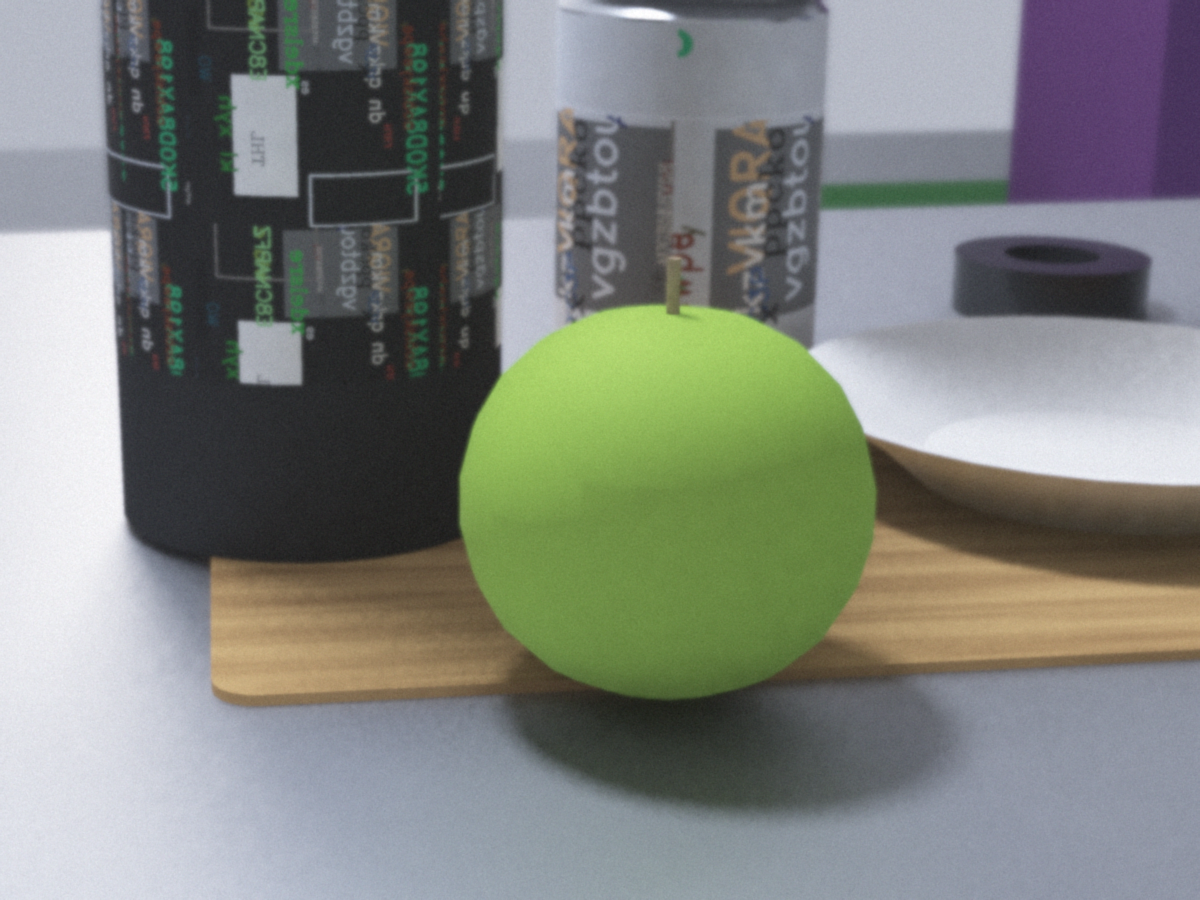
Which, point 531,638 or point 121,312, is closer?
point 531,638

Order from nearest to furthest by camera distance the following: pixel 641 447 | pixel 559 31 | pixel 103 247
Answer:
1. pixel 641 447
2. pixel 559 31
3. pixel 103 247

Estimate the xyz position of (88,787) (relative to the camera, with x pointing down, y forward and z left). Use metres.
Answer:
(0.057, 0.365, 0.086)

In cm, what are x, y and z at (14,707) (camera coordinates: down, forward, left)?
(4.7, 39.6, 10.7)

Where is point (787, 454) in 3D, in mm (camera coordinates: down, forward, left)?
(1, 368, -32)

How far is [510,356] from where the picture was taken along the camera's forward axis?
2.143 ft

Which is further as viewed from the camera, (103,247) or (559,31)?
(103,247)

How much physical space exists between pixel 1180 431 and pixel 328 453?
234 mm

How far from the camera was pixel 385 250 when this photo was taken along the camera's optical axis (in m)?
0.452

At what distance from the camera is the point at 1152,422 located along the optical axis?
57.3 centimetres

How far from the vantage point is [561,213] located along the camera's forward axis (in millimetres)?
591

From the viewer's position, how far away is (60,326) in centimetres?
67.9

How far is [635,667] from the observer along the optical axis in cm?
37.5

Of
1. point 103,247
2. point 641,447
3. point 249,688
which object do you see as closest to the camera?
point 641,447

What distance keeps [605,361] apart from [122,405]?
15.2 cm

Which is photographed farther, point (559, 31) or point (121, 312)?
point (559, 31)

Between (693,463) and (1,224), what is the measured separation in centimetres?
378.1

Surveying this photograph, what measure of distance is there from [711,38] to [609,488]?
222 millimetres

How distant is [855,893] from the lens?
334 mm

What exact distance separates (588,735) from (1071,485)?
140mm

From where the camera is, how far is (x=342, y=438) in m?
0.460

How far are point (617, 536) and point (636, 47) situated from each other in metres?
0.228

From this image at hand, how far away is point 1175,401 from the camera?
0.580 m
